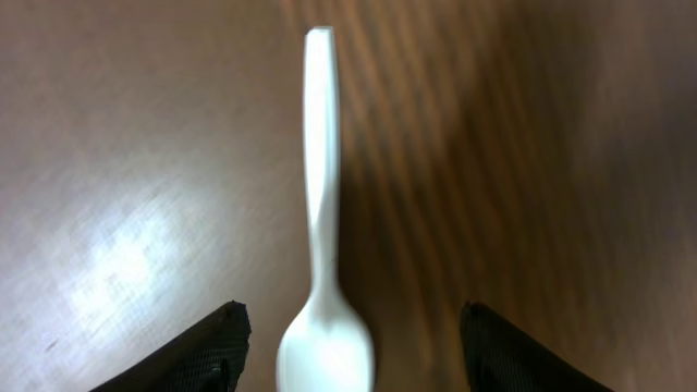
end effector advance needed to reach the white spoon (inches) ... 1.3
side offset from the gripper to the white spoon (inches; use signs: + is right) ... -0.4
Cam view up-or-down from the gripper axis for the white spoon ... down
